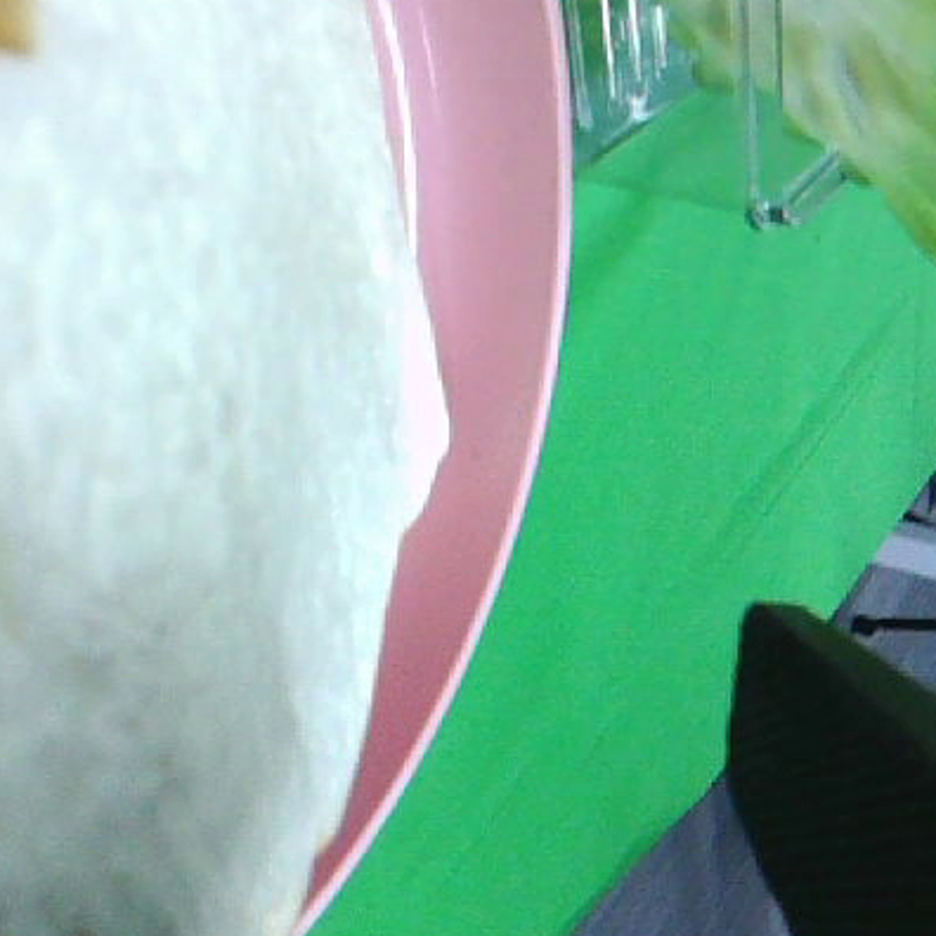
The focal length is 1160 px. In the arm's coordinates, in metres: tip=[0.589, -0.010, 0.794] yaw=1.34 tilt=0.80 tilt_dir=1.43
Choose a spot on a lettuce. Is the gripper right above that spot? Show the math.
Lettuce: at (925, 36)
Spot straight below the gripper: (17, 510)
Offset right in the image ≈ 0.107 m
Offset up in the image ≈ 0.065 m
Image right, in the arm's axes = (cos(yaw), sin(yaw)) = (cos(1.34), sin(1.34)) = (0.229, 0.973)
Image up, in the arm's axes = (-sin(yaw), cos(yaw)) = (-0.973, 0.229)
Move = offset right · image right + offset up · image up = 0.107 · (0.229, 0.973) + 0.065 · (-0.973, 0.229) = (-0.039, 0.119) m
Target = tip + move = (0.589, -0.010) + (-0.039, 0.119) = (0.550, 0.109) m
Length of the move = √((-0.039)² + 0.119²) = 0.125 m
Lined up (within 0.02 m)? 0.125 ≥ 0.02, so no
